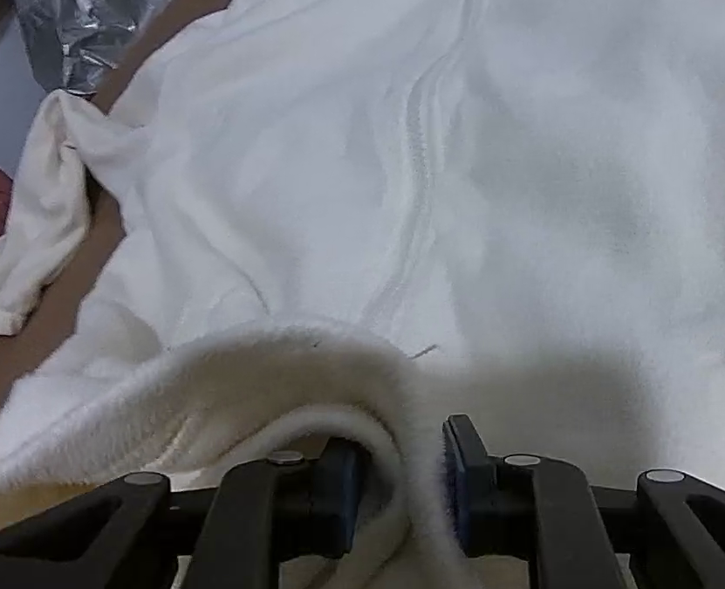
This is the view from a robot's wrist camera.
For this image, is the camera closer to the spot at pixel column 39, row 211 or not, when compared with the white fleece zip jacket at column 629, row 102? (yes/no)
(Use 'skip' if it's out of view.) Answer: no
